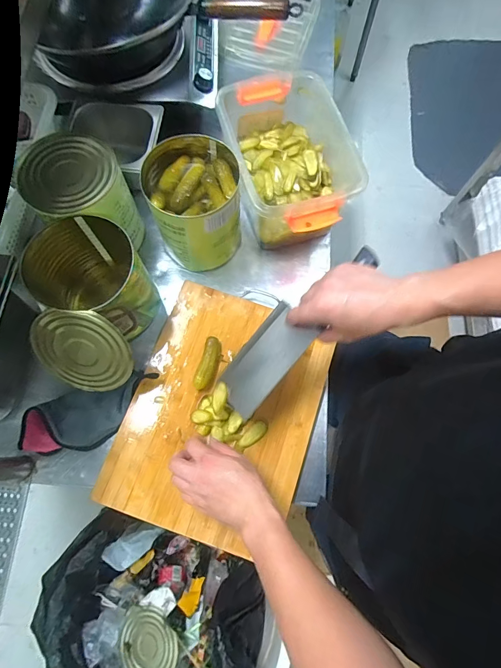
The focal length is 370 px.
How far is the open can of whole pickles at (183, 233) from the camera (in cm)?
64.6
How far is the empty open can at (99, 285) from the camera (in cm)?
59.0
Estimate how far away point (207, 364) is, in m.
0.615
